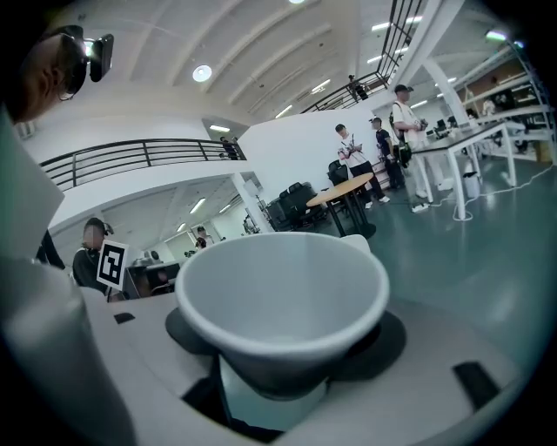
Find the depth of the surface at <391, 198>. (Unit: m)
2.08 metres

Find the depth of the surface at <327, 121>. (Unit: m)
2.77 metres

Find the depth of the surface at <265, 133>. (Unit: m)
3.61 metres

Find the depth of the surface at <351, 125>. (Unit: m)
2.57 metres

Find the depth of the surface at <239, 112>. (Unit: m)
5.11 metres

